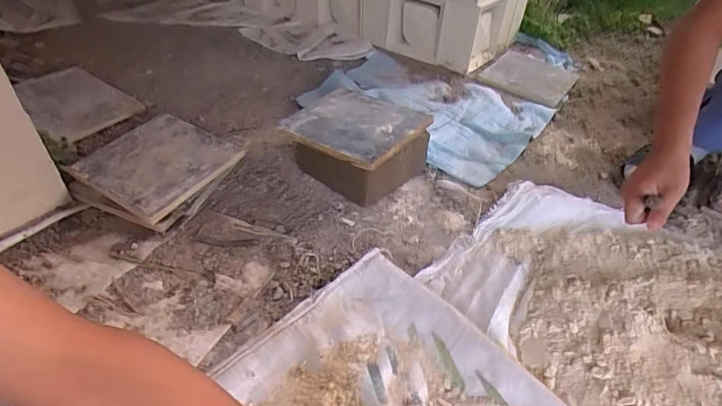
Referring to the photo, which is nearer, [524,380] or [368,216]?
[524,380]

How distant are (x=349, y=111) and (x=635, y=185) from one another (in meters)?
0.545

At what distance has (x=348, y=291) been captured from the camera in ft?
2.221

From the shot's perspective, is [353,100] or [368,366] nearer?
[368,366]

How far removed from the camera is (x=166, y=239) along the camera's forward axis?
0.784 metres

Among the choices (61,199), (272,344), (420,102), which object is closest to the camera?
(272,344)

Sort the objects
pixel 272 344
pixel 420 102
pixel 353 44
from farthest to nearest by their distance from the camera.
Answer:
1. pixel 353 44
2. pixel 420 102
3. pixel 272 344

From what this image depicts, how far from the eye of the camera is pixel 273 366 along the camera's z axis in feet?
1.925

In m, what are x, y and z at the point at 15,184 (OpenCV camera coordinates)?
(-0.555, -0.029, 0.692)

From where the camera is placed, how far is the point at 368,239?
2.584ft

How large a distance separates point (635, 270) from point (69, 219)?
1.013 metres

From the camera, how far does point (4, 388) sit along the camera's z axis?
240 mm

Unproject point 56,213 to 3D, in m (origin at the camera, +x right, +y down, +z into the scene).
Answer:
(-0.570, 0.019, 0.808)

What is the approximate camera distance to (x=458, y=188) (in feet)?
2.931

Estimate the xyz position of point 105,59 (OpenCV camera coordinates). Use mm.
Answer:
(-852, -477, 1436)

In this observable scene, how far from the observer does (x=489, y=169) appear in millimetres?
988

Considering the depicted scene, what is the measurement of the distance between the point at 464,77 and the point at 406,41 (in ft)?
0.750

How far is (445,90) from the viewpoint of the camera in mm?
1266

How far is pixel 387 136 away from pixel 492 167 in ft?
0.980

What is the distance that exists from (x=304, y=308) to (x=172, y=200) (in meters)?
0.339

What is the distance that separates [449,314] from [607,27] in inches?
70.32

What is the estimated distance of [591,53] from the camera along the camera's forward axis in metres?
1.533

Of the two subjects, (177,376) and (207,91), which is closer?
(177,376)
